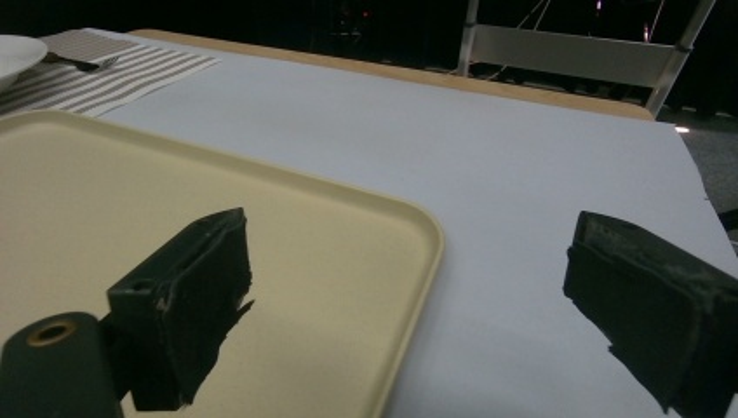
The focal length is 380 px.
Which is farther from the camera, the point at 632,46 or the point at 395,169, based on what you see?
the point at 632,46

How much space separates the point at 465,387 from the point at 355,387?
0.151 ft

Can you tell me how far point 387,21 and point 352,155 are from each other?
175.9 cm

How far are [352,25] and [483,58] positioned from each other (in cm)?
63.1

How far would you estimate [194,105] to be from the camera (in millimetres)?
372

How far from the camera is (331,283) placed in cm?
19.8

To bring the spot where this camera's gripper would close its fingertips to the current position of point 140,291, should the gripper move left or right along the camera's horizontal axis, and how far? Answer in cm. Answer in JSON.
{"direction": "left", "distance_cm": 4.6}

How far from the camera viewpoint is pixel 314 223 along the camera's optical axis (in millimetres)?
234

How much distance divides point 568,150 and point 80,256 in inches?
13.69

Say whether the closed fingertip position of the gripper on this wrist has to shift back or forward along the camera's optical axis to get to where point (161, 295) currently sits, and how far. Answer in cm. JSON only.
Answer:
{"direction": "back", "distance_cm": 5.1}

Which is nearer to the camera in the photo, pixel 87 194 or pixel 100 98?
pixel 87 194

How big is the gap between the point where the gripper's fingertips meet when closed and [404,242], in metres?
0.111

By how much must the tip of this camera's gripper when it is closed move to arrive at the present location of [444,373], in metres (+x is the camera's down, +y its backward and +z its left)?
(0.064, -0.050, -0.024)

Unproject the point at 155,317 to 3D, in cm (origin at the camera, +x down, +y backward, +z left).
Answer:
(1.8, -6.1, 3.4)

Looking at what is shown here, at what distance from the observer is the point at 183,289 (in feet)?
0.217

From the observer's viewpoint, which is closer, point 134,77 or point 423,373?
point 423,373

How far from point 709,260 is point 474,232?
0.436 feet

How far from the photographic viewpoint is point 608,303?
78mm

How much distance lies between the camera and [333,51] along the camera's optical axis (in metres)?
1.655

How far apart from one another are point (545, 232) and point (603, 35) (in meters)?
1.708

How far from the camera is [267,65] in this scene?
462 mm

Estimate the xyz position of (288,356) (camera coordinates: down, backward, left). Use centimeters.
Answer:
(6.5, -16.7, 3.6)

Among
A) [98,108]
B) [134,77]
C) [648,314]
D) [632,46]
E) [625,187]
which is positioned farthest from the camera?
[632,46]

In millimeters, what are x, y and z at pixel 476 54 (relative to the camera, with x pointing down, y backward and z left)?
(-635, -1559, -445)

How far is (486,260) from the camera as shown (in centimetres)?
21.4

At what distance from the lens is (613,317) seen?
0.252 feet

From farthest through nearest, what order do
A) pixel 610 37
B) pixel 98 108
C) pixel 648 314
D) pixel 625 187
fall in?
pixel 610 37 → pixel 98 108 → pixel 625 187 → pixel 648 314
